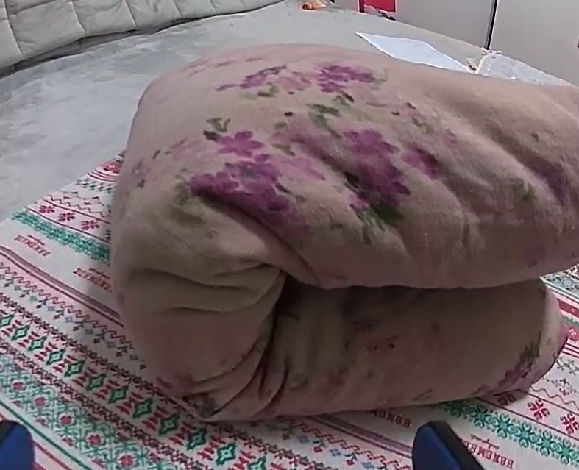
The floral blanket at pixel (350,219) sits 173 millimetres from the camera.
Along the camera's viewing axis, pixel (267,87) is 196 millimetres out.
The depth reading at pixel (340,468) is 228 millimetres.
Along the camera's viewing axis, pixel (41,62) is 734 millimetres out.
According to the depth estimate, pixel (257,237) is 172 millimetres from the camera.
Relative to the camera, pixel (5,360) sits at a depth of 254 millimetres.
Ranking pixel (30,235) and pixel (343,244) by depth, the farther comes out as pixel (30,235).
